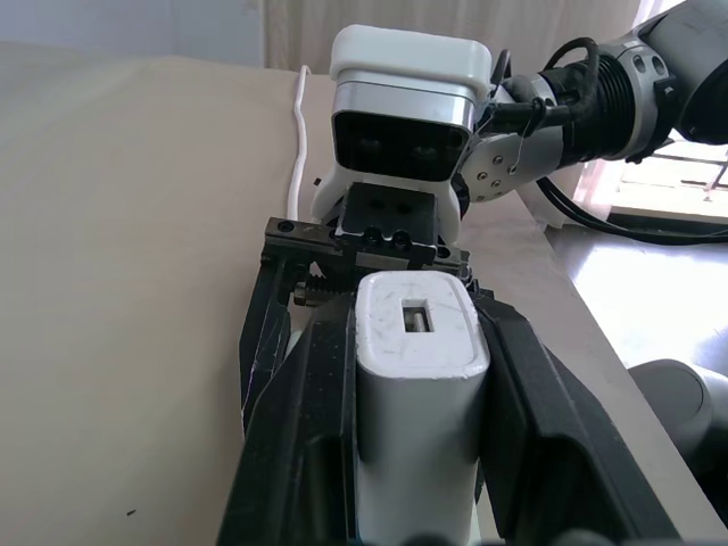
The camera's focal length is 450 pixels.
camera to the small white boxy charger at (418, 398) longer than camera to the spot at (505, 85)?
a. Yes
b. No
b. No
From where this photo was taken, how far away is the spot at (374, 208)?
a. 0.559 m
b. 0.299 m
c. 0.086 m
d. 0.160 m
d. 0.160 m
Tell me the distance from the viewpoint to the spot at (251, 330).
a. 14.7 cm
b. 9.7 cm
a. 14.7 cm
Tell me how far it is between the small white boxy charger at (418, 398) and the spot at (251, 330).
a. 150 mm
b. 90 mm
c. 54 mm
b. 90 mm
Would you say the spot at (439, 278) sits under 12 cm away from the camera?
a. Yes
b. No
a. Yes
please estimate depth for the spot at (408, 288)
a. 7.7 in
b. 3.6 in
b. 3.6 in
